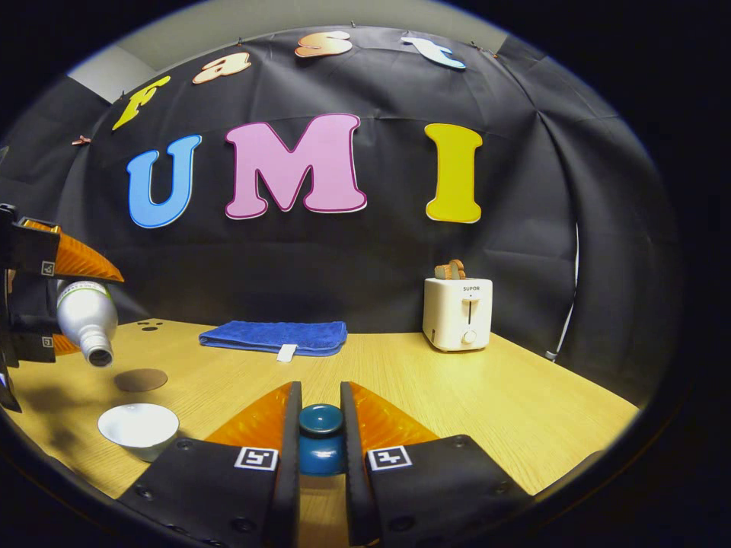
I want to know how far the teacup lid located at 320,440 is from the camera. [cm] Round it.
The depth is 9 cm.
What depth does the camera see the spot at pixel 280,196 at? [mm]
594 mm.
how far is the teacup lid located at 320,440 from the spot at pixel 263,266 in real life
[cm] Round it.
Just about 63 cm.
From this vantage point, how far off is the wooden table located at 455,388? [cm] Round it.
Depth: 32 cm.
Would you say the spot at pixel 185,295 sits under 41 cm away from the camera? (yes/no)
no
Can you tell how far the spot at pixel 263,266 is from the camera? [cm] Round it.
Approximately 64 cm.
